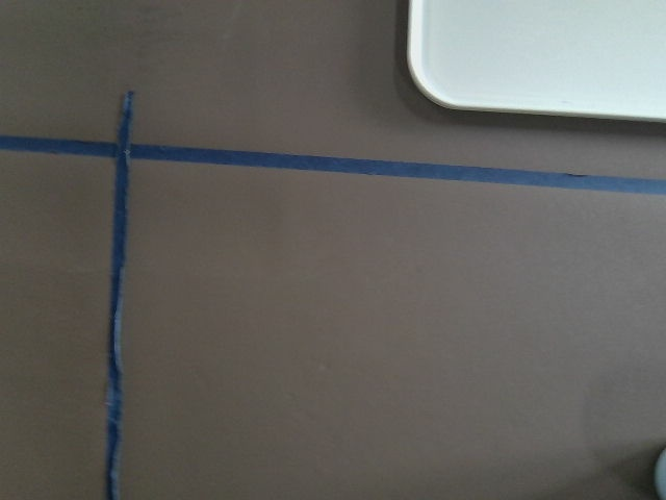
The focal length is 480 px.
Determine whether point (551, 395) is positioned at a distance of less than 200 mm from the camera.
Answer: nope
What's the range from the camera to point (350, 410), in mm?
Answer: 323 mm
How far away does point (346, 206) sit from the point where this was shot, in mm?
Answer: 324 mm
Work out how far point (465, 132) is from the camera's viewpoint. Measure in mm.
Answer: 324 mm
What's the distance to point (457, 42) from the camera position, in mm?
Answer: 323 mm
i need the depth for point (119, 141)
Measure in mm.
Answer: 326 mm
